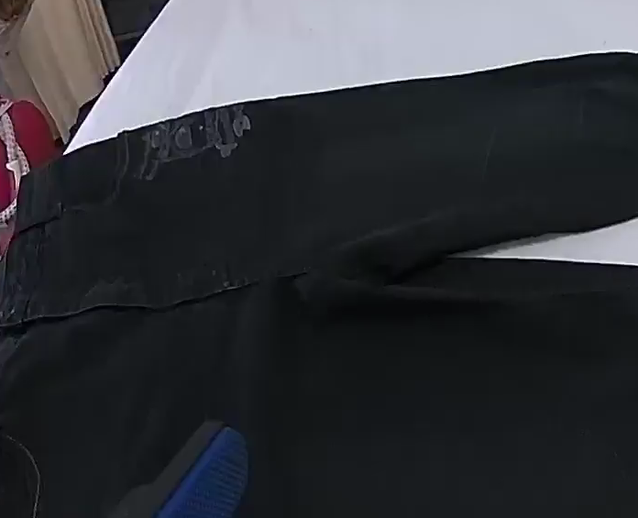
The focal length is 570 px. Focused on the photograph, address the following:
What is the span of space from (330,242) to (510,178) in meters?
0.132

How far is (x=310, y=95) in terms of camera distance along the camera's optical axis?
482 millimetres

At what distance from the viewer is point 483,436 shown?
0.256 m

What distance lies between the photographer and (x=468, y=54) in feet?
1.681

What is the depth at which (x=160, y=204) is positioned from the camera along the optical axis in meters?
0.418

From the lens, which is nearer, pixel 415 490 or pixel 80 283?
pixel 415 490

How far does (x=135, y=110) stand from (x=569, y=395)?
48.3 centimetres

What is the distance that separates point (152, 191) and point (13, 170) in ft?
3.060

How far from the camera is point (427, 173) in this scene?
38.6 centimetres

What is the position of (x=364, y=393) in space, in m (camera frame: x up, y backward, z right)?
(-0.069, -0.287, 0.022)

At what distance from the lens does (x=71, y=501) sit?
0.271 metres

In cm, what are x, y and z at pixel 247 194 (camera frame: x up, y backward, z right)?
(4.5, -40.5, -5.3)

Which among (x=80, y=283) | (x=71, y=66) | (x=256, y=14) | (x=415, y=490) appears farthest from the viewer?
(x=71, y=66)

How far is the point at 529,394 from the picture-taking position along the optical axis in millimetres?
264

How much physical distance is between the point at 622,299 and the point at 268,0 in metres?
0.597

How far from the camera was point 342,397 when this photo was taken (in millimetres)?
288

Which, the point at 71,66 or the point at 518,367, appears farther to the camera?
the point at 71,66

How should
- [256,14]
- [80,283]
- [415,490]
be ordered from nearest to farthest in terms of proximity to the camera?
[415,490]
[80,283]
[256,14]

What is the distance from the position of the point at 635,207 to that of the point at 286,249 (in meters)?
0.233

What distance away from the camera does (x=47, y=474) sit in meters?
0.283

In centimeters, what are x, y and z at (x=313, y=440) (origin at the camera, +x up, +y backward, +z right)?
(-9.0, -27.4, -0.6)

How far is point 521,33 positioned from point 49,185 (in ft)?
1.593

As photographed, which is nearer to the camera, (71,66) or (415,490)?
(415,490)
